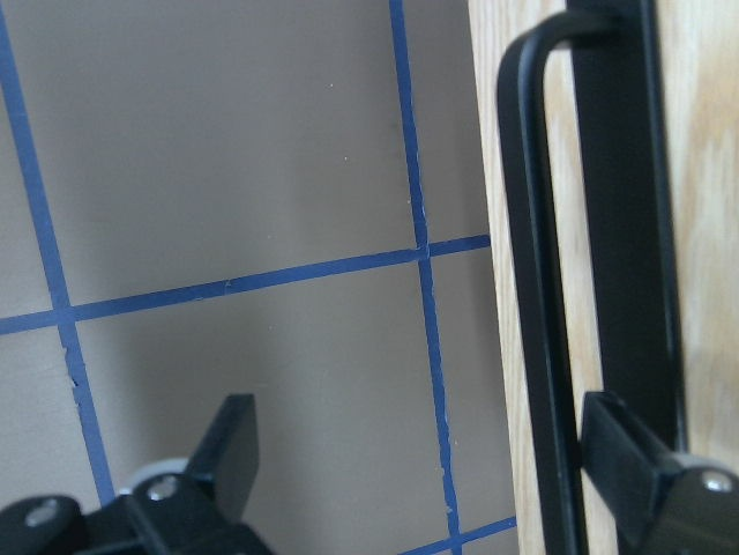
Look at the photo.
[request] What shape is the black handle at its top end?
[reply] It bends in a rounded curve toward its mounting plate.
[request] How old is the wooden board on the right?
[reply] Can't tell from the photo.
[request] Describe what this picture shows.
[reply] A gripper's dark fingers are next to a black handle mounted on a light wooden board, above a grey surface marked with a grid of blue lines.
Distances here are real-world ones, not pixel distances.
[request] For the log: distance between the point at <334, 401> and the point at <482, 177>? Answer in a sentence.
[reply] Measured point to point, the point at <334, 401> and the point at <482, 177> are 19.5 cm apart.
[request] Compute the norm of the vector from the point at <253, 457> to the handle located at <537, 289>. Answer in a sentence.
[reply] The actual distance between the point at <253, 457> and the handle located at <537, 289> is close to 8.4 cm.
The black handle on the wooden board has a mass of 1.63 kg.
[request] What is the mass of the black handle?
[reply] 1.63 kg
